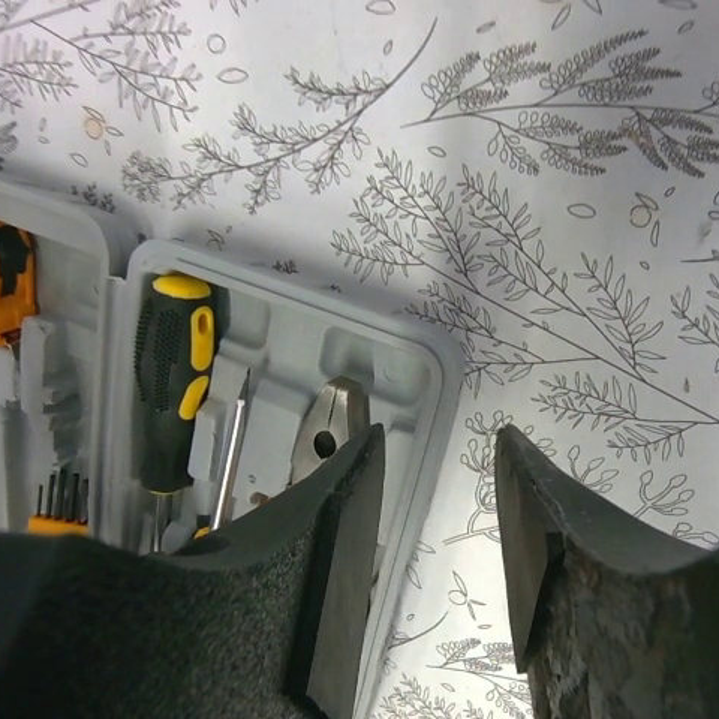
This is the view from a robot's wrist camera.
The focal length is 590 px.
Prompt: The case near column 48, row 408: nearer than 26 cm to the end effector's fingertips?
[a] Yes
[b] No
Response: [a] Yes

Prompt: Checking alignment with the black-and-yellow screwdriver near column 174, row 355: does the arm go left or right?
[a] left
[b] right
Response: [a] left

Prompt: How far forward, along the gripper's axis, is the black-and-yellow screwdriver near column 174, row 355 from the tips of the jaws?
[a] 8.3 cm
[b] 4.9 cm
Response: [b] 4.9 cm

